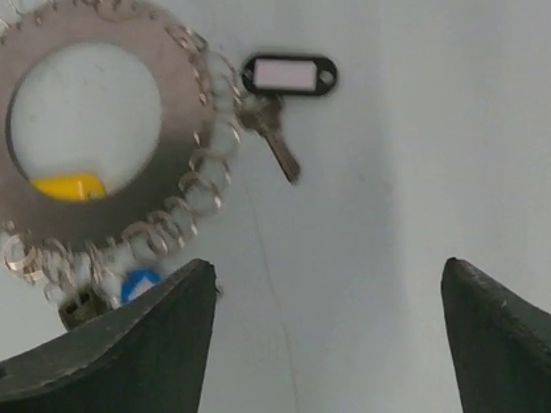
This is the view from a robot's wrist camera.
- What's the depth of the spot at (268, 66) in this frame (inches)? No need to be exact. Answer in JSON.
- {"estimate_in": 11}
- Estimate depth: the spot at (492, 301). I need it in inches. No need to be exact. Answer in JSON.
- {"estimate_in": 4}
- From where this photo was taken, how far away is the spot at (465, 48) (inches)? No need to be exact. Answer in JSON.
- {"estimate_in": 11}
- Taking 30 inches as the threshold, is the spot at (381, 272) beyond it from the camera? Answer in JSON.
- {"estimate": false}
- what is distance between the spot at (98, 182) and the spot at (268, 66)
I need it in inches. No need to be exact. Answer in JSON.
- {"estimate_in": 4}
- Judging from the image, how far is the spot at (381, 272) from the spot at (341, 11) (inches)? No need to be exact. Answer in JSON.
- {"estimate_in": 5}
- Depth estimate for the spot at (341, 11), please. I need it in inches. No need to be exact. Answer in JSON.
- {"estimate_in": 11}
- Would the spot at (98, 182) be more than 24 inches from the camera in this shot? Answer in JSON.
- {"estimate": false}
